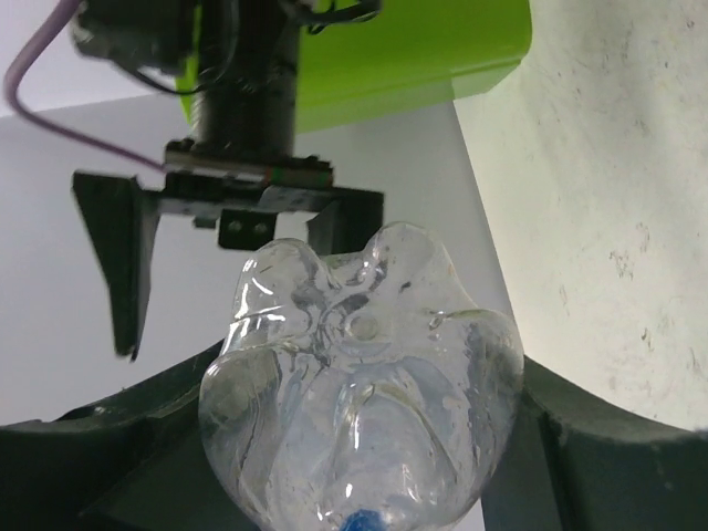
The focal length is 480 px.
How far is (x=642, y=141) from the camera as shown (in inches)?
14.06

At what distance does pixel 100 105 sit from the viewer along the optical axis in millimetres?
934

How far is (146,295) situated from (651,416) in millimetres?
430

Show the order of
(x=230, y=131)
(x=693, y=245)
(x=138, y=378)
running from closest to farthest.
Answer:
(x=230, y=131) → (x=693, y=245) → (x=138, y=378)

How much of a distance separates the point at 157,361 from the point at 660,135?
0.74 metres

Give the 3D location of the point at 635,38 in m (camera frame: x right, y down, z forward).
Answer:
(0.212, -0.171, 0.344)

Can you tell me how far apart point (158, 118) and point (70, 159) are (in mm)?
170

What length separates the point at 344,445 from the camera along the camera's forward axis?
9.1 cm

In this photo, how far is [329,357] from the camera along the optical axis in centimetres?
9.8

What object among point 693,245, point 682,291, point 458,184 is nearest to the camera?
point 693,245

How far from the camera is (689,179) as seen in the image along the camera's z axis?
12.36 inches

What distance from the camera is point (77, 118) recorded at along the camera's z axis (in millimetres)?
929

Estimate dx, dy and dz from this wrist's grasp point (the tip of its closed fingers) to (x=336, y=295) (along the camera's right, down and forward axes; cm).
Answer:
(-1.0, -1.2, -4.2)

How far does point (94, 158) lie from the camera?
891 mm

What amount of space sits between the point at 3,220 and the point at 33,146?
0.15 metres

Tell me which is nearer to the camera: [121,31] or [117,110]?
[121,31]

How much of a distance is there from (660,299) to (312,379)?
1.232ft

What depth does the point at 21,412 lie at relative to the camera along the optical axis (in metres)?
0.78

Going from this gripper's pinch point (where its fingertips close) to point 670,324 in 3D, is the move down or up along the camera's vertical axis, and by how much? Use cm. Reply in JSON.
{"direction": "down", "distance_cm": 2.9}

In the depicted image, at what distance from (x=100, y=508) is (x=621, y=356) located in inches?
19.31

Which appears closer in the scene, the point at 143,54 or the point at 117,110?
the point at 143,54

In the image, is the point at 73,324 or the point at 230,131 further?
the point at 73,324

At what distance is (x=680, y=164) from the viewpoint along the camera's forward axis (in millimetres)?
320

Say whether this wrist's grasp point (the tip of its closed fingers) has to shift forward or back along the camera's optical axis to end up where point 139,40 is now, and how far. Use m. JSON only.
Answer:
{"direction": "forward", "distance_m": 0.100}

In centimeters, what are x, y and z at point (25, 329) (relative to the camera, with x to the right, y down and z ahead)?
(-53.4, 10.4, 81.7)

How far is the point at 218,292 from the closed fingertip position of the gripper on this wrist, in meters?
0.70

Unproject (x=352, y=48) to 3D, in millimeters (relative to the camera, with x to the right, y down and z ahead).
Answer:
(-1, -226, 501)
